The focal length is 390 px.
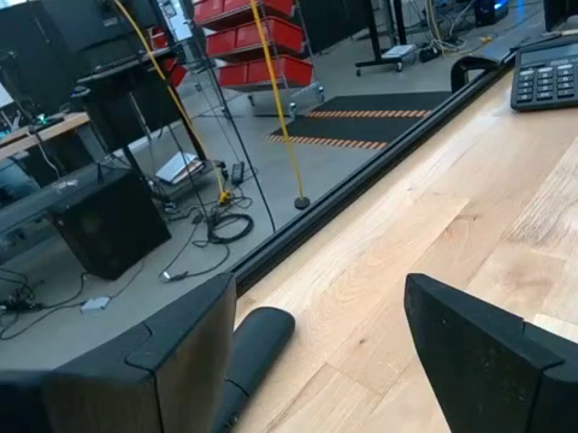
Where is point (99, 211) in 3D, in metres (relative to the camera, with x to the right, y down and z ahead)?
(-1.081, -0.031, 2.227)

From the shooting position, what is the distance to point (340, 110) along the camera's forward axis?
3.626 m

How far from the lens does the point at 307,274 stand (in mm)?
353

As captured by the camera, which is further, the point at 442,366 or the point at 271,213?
the point at 271,213

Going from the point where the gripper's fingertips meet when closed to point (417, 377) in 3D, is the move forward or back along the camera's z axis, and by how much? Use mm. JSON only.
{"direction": "forward", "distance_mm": 124}

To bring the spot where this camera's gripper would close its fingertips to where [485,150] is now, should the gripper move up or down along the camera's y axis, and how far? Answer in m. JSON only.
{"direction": "up", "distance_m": 0.095}

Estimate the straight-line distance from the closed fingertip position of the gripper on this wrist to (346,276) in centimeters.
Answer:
23.0

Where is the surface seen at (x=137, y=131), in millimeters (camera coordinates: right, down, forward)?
(-1065, -598, 2760)

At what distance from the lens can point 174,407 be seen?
6.2 centimetres

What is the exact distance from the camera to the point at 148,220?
246.4 cm

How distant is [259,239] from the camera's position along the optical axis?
2.193 metres

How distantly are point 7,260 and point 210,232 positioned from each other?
159.9cm

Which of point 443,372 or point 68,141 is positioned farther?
point 68,141

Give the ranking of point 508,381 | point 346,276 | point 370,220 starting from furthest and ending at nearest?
point 370,220 → point 346,276 → point 508,381

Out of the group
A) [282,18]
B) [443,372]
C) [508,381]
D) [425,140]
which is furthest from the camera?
[282,18]

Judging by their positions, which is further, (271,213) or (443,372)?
(271,213)

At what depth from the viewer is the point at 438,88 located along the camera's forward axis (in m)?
3.256

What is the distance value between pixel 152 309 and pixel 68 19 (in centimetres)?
176.6

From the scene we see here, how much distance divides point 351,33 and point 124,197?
3758 millimetres

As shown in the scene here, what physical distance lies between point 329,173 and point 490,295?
7.707 ft

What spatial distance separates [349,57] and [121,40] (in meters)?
3.593

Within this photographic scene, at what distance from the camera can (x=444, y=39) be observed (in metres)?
4.152

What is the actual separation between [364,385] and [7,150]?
7.457 ft

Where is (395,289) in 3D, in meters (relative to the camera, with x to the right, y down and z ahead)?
(0.083, 0.057, 0.302)

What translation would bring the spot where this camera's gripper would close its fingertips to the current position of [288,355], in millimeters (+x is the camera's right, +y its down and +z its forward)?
(-12, 80, 171)

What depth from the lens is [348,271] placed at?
1.112ft

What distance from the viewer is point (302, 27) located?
3638 mm
